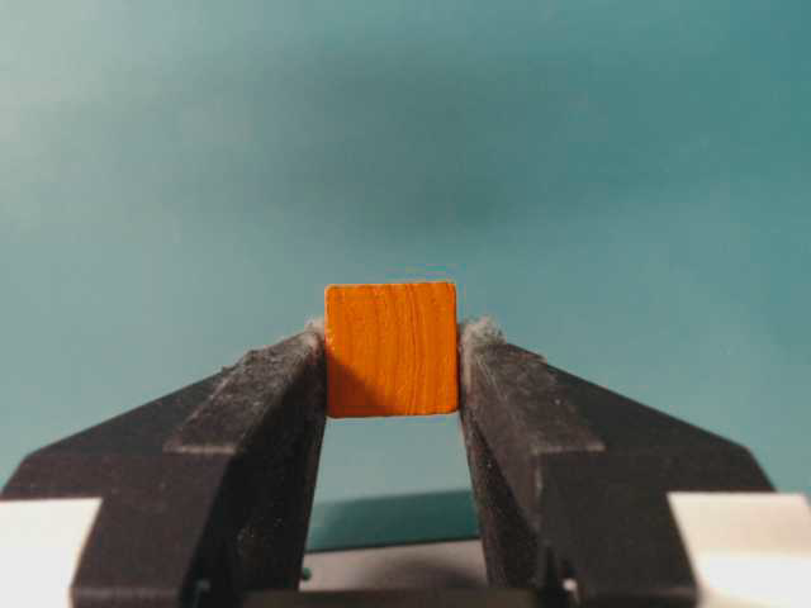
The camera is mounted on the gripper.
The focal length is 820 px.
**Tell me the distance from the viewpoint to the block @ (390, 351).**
149 mm.

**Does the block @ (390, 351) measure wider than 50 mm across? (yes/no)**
No.

